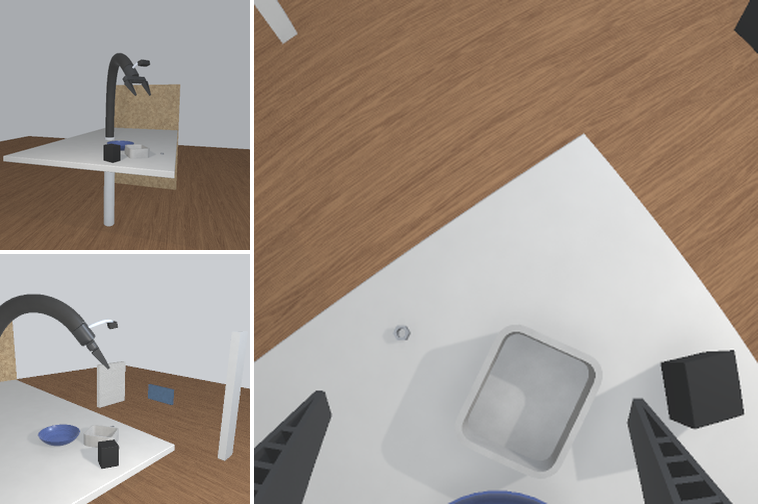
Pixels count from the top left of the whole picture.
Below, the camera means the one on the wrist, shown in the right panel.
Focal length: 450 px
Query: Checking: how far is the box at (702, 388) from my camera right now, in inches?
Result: 14.9 in
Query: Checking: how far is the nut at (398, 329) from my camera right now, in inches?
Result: 19.0 in
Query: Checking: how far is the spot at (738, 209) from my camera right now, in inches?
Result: 49.2 in
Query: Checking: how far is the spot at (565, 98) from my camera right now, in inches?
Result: 53.5 in
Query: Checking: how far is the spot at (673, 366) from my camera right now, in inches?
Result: 16.5 in
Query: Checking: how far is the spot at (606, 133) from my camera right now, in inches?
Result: 52.2 in
